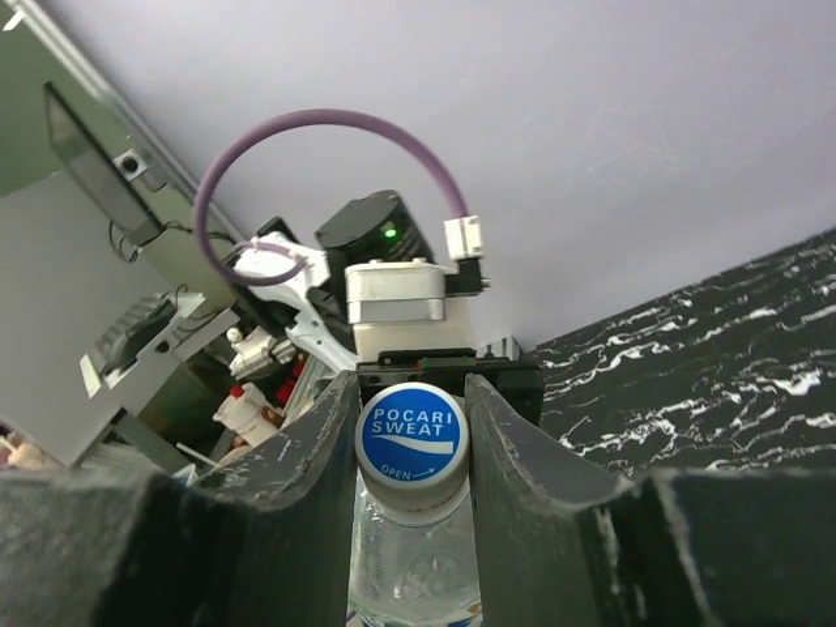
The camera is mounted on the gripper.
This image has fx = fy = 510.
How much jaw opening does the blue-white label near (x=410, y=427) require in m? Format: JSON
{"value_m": 0.024}
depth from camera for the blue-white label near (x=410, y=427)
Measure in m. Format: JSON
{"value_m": 0.123}
